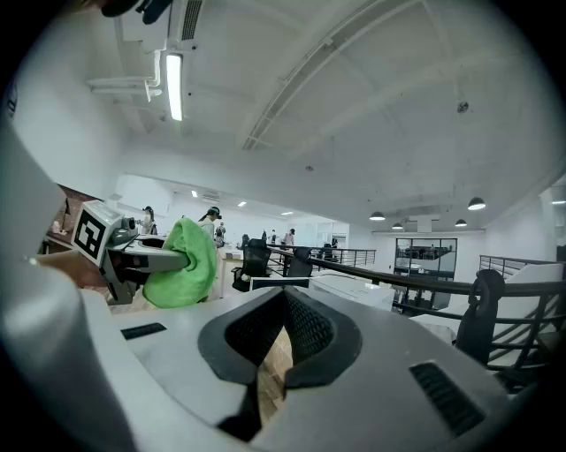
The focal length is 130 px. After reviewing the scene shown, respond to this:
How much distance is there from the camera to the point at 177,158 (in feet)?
8.252

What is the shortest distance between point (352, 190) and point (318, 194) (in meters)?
1.161

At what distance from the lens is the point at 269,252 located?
7.977 feet

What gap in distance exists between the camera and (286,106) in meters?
1.989

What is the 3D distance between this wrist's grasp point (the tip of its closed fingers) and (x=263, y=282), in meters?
0.657

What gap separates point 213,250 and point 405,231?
742.9cm

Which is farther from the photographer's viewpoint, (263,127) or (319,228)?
(319,228)

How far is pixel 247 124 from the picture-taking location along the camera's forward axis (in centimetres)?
234.6

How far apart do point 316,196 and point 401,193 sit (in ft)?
9.360

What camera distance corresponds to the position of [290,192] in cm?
378.0

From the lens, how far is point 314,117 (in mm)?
2157

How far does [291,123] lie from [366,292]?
2979 mm

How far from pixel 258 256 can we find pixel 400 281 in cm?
211.8

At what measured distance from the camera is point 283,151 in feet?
10.399

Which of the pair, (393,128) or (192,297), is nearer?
(192,297)

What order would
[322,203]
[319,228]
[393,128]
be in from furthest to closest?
[319,228] > [322,203] > [393,128]

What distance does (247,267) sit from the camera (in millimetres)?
2309

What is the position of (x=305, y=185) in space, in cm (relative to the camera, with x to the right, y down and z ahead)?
(62.4, -107.4, 380.7)

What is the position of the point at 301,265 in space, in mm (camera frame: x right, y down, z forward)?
(191, 487, 1464)

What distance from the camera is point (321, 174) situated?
3635 mm

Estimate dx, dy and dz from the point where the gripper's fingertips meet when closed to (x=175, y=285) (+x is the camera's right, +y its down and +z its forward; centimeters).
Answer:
(-16.5, 4.7, 5.9)

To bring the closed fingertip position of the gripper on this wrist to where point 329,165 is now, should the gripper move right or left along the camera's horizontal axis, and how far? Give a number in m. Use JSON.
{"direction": "right", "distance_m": 1.207}

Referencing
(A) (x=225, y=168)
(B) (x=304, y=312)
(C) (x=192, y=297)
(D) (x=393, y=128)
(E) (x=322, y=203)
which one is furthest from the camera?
(E) (x=322, y=203)

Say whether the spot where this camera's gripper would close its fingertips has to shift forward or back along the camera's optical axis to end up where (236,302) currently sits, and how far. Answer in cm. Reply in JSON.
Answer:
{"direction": "back", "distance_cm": 2.9}

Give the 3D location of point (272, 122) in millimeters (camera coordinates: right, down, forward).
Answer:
(-227, -1998, 2290)

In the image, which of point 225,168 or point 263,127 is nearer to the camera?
point 263,127

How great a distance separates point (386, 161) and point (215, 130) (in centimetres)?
405.1
